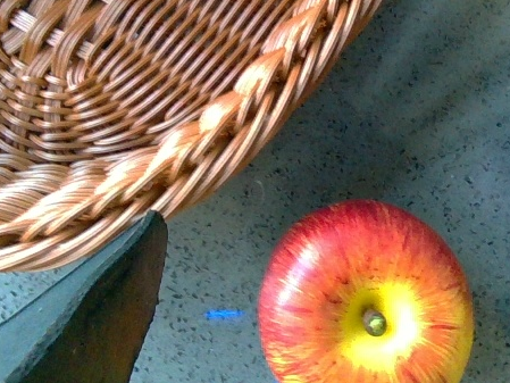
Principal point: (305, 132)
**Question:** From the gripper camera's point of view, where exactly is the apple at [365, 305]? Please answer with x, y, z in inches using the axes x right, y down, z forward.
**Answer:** 0.7, 2.1, 5.4

